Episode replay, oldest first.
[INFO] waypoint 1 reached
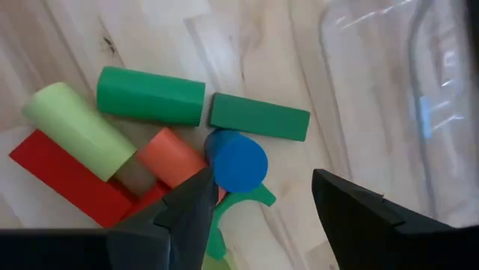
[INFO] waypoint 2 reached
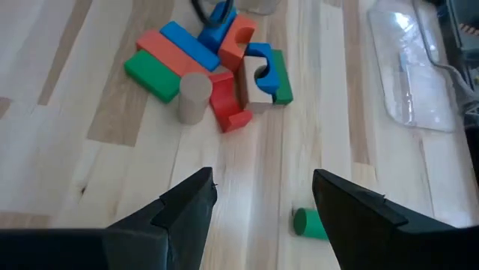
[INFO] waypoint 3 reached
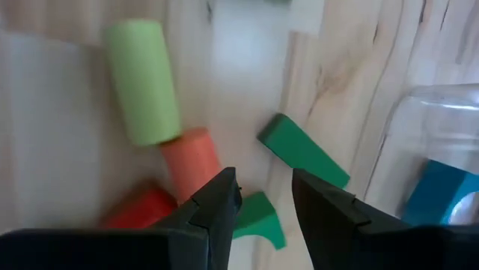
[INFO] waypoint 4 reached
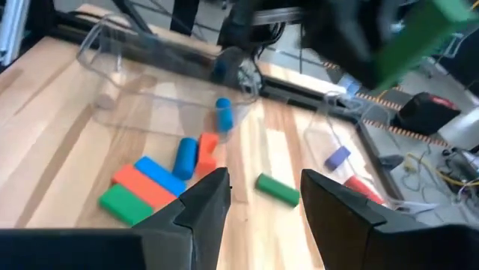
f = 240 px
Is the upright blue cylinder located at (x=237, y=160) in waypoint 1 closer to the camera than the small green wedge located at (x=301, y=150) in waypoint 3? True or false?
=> true
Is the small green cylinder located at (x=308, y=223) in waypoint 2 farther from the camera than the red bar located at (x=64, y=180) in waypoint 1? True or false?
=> true
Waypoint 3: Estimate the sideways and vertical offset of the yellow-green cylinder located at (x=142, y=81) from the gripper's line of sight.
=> left 6.0cm, up 3.9cm
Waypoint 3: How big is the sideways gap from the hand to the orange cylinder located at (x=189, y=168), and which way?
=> left 4.0cm
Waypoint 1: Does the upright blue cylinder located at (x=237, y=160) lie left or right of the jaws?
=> left
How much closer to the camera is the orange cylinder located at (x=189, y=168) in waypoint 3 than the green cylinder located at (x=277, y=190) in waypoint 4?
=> 25.9cm
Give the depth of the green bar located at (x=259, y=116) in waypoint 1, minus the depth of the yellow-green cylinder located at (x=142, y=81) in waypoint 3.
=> 5.9cm
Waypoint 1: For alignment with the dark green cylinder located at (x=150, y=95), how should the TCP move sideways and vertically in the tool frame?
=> left 6.6cm, up 2.8cm
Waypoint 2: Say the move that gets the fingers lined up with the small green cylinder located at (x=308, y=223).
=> right 5.8cm, down 11.9cm
